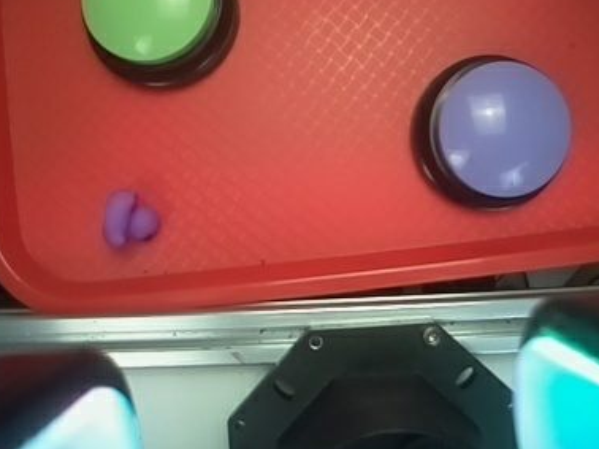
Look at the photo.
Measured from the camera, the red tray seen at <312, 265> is 29.0 centimetres away.
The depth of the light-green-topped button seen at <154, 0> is 26.3 centimetres.
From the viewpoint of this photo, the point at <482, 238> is 28.9 centimetres away.
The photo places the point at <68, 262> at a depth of 30.0 centimetres.
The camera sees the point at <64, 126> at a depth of 29.9 centimetres.
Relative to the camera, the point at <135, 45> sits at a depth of 26.7 centimetres.
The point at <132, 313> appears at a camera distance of 29.2 centimetres.
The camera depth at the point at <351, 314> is 28.8 centimetres.
